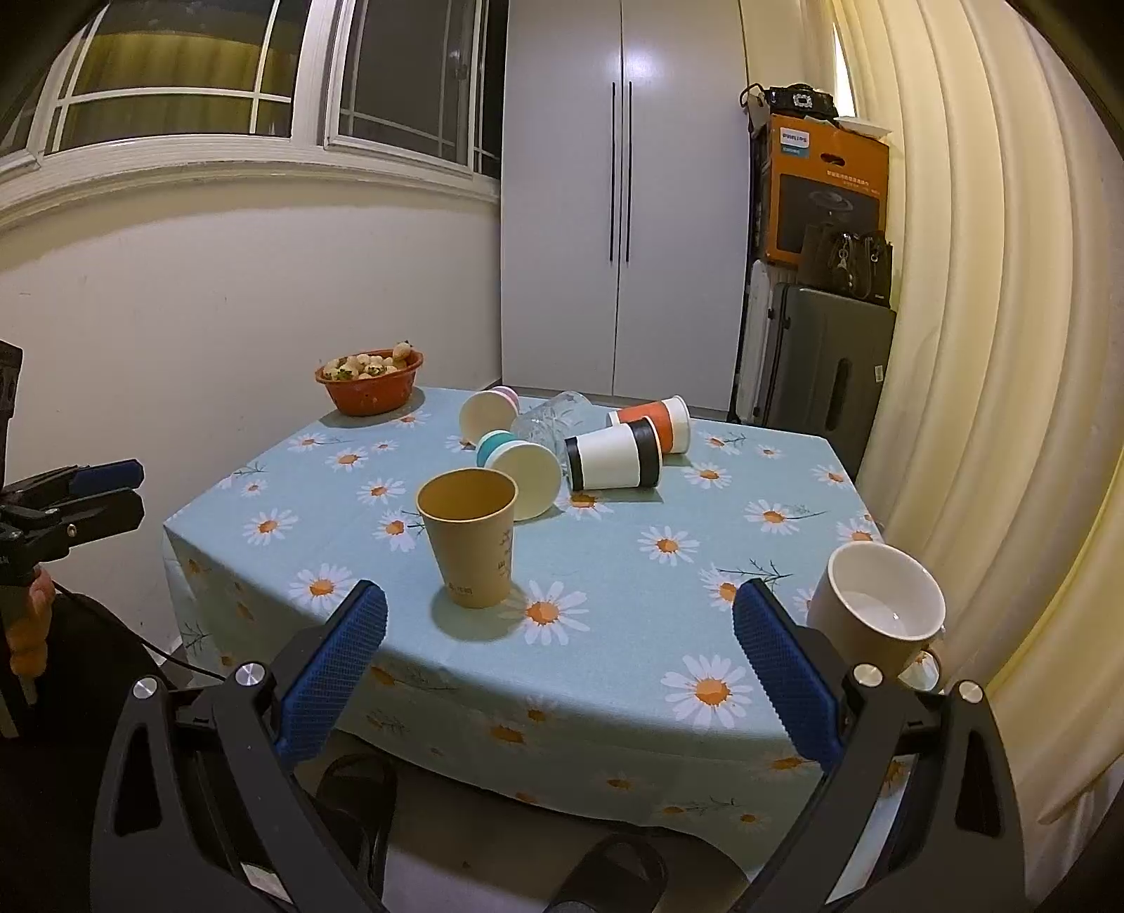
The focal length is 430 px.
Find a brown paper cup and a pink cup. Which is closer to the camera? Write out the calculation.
Brown paper cup: at (468, 536), depth ≈ 26.5 cm
Pink cup: at (489, 411), depth ≈ 51.9 cm
Compare the depths: 26.5 < 51.9
Closer: brown paper cup
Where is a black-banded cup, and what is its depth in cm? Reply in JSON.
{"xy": [614, 454], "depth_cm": 42.6}
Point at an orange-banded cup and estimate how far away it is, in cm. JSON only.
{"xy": [670, 419], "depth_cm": 49.1}
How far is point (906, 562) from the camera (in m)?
0.237
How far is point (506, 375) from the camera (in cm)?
192.8
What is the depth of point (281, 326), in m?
0.766
